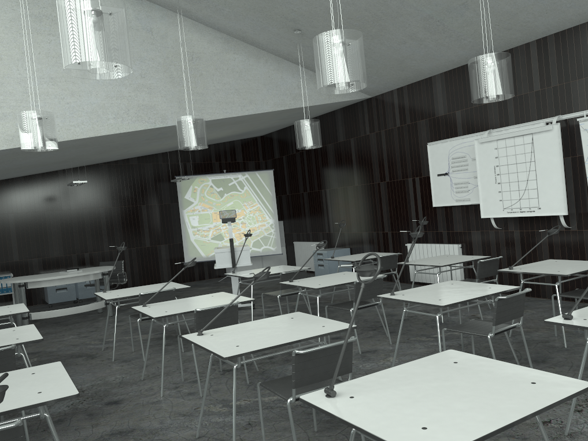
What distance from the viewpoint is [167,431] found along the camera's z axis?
345 cm

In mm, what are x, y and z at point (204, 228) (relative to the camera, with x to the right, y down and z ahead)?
(-1847, 155, 10566)

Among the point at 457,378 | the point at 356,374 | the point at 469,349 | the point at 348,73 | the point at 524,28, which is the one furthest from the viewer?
the point at 524,28

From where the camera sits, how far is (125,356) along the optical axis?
5431mm

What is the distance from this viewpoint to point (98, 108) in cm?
653

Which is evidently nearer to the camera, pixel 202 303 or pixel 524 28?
pixel 202 303

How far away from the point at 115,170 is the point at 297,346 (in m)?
6.82

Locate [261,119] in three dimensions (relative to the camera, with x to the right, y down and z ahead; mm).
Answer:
(-558, -1713, 8682)

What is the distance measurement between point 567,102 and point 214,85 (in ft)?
15.2

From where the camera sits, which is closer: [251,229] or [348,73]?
[348,73]

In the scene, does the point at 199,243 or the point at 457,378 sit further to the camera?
the point at 199,243

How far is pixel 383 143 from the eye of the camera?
883 cm

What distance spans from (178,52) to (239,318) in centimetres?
378

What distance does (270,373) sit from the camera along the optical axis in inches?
176

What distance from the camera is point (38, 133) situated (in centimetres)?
515

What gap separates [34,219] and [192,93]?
15.1ft

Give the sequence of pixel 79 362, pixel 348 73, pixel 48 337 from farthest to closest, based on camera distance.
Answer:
pixel 48 337, pixel 79 362, pixel 348 73

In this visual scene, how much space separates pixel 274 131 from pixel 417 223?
15.8 feet

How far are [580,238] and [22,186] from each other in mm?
9217

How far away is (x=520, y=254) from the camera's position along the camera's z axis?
22.3 ft

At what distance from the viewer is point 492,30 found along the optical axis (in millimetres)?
6354

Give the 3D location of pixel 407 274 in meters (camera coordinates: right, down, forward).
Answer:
(1.91, 0.91, 8.62)

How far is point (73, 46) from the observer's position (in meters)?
2.65
